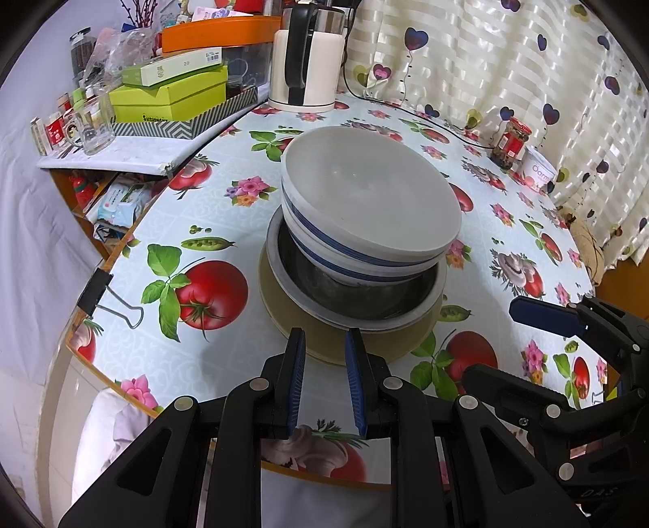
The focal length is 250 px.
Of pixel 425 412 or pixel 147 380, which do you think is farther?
pixel 147 380

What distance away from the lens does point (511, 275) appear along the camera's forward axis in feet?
0.850

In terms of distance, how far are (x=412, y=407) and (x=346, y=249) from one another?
72mm

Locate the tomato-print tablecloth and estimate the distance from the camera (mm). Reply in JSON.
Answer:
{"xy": [211, 228], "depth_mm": 235}

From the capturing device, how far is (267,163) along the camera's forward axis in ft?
1.002

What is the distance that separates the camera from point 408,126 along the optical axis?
1.539ft

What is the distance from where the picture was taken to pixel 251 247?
0.229m

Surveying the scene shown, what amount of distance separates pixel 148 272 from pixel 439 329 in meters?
0.280

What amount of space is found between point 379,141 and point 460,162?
365 millimetres

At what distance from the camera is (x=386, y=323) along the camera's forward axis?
0.456 ft

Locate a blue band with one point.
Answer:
[341,247]

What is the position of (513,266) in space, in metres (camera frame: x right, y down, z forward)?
(0.263, -0.009, 0.270)

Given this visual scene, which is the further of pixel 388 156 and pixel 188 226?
pixel 188 226

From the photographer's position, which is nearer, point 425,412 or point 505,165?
point 425,412

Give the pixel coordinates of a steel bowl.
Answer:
[365, 304]

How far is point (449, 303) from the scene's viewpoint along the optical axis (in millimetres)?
223

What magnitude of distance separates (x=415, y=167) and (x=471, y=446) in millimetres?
161

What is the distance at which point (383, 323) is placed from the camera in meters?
0.139

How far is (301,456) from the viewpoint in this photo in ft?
0.453

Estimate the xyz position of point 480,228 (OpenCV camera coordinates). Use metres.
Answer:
(0.222, -0.063, 0.298)

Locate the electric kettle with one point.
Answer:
(304,61)
